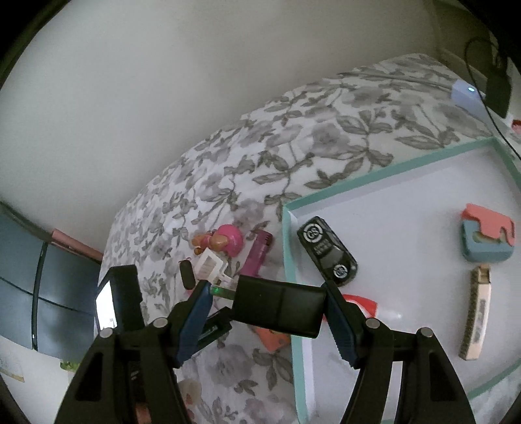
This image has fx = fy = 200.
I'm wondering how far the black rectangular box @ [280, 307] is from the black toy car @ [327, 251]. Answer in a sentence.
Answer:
Taking depth into account, the black toy car and the black rectangular box are 8.9cm apart.
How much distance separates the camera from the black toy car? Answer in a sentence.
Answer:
Relative to the camera, the black toy car sits at a depth of 16.7cm.
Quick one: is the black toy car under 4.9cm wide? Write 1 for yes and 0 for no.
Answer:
1
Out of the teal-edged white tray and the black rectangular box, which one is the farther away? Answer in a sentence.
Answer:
Of the teal-edged white tray and the black rectangular box, the more distant from the viewpoint is the teal-edged white tray.
